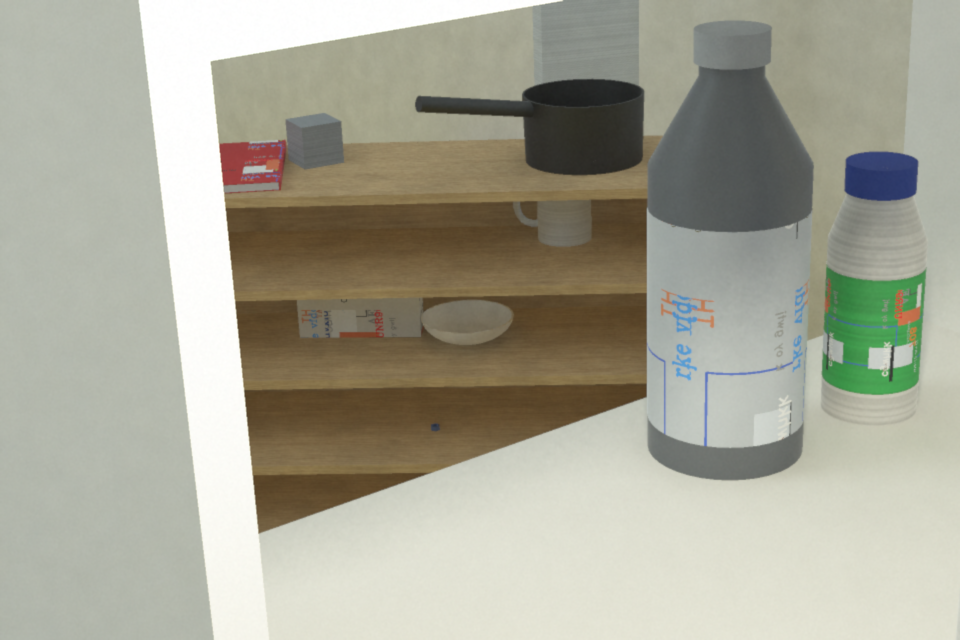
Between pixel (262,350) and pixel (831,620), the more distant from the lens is pixel (262,350).
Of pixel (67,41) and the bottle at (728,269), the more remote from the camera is the bottle at (728,269).
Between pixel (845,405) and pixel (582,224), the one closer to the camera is pixel (845,405).
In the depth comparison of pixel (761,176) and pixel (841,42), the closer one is pixel (761,176).
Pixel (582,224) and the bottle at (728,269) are 1.678m apart.
